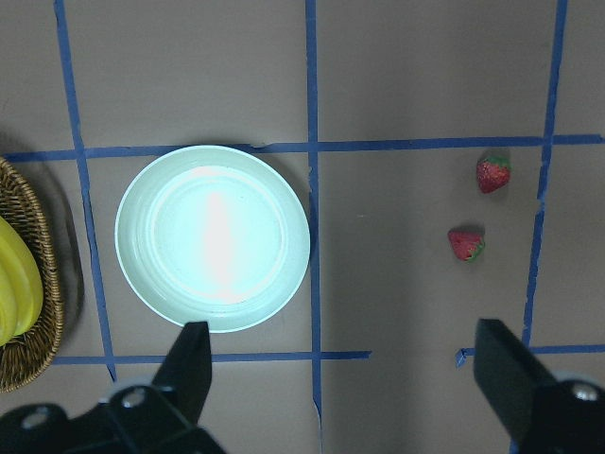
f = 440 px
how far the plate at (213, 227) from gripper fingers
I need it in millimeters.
324 mm
